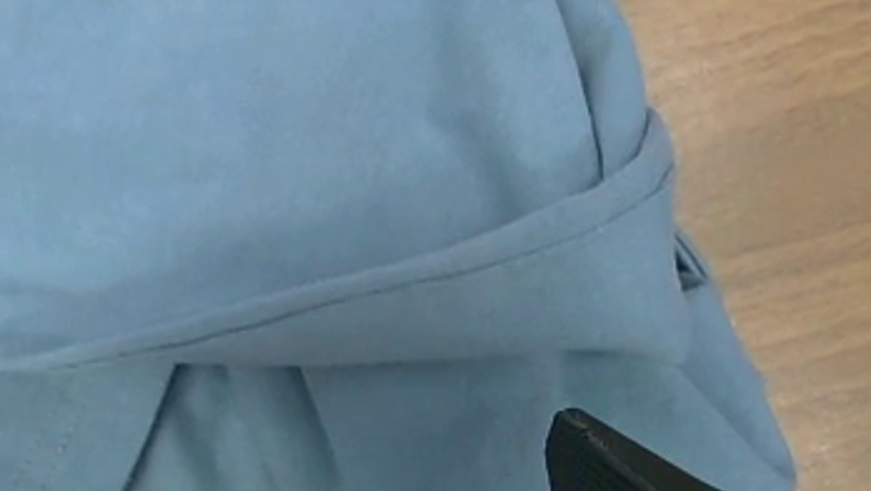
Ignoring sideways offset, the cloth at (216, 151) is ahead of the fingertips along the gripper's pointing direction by 0.072 metres.
